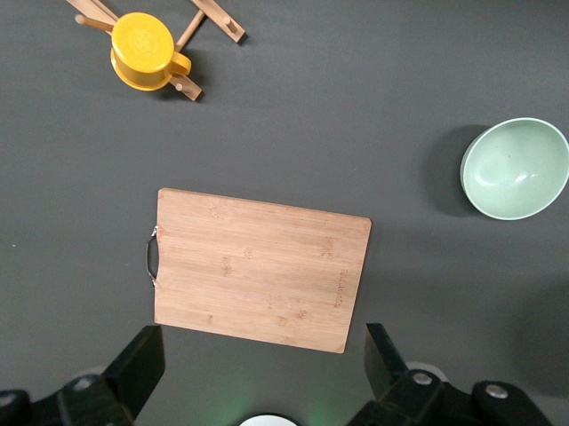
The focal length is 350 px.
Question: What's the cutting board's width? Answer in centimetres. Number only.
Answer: 32.4

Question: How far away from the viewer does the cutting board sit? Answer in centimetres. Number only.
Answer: 55.3

